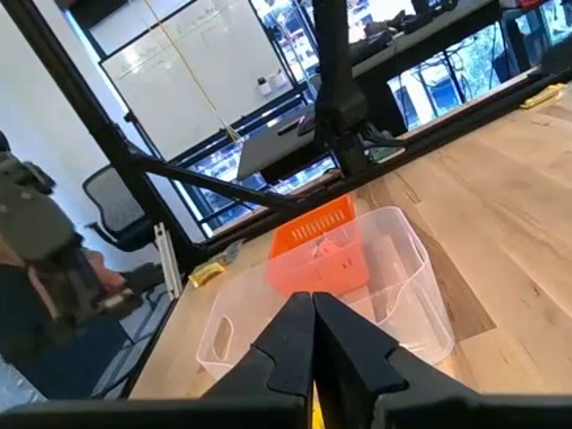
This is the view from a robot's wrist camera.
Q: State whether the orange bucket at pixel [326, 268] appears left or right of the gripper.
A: right
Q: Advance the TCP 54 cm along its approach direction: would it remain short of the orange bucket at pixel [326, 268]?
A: no
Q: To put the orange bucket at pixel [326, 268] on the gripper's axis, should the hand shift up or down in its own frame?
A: down
